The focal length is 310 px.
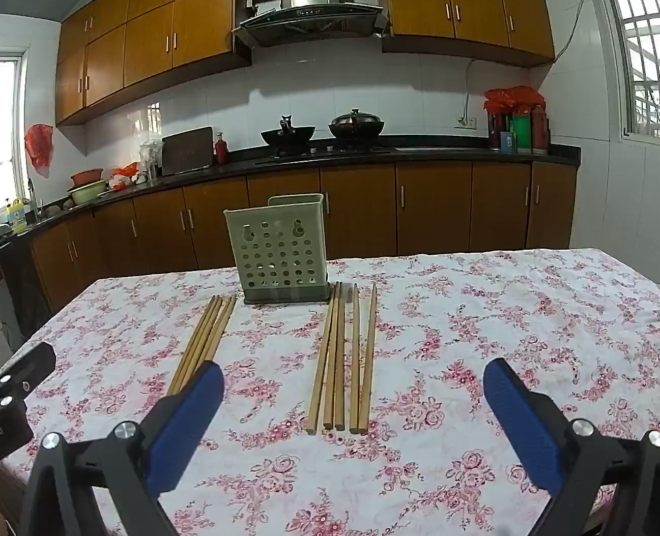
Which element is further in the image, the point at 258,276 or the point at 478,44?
the point at 478,44

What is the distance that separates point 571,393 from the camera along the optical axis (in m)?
0.219

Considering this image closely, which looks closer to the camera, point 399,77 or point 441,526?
point 441,526

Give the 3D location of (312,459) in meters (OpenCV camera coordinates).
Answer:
(-0.017, 0.149, 0.211)

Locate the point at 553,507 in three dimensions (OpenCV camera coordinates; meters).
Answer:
(0.045, 0.049, 0.037)

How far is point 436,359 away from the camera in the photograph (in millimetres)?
307

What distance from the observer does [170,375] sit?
0.314 meters

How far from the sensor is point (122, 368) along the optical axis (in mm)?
321

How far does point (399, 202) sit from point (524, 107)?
1151 millimetres

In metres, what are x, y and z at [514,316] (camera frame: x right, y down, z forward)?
(0.241, 0.063, 0.357)

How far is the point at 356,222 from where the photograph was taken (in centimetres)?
161.0

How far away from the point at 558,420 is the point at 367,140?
179.1cm

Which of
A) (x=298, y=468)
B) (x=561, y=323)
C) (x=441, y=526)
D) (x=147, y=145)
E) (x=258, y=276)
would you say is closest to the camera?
(x=441, y=526)

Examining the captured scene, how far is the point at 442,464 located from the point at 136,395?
0.314 meters

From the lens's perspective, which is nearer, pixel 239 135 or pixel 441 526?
pixel 441 526

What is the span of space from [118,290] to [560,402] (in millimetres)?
749

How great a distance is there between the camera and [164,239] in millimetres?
1668

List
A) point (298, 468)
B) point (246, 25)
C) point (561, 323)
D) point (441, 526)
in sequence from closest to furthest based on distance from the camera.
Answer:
point (441, 526) → point (298, 468) → point (561, 323) → point (246, 25)

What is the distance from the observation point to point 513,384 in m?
0.086

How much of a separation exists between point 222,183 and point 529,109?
6.447 feet

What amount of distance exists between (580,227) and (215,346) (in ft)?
6.625

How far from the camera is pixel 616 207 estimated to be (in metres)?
1.109

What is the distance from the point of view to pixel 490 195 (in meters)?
1.514
